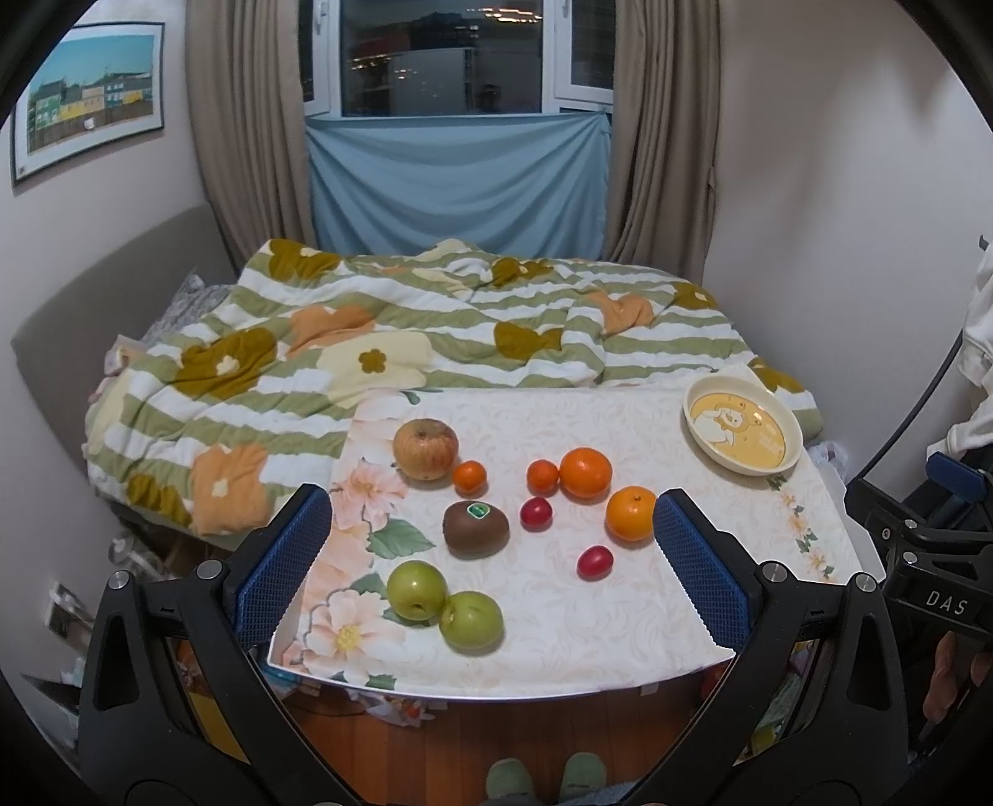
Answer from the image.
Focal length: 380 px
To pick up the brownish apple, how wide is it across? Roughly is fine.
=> 0.07 metres
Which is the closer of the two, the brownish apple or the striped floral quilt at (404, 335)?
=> the brownish apple
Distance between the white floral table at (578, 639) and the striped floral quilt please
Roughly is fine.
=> 0.78 metres
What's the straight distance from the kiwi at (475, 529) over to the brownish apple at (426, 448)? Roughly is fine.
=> 0.10 metres
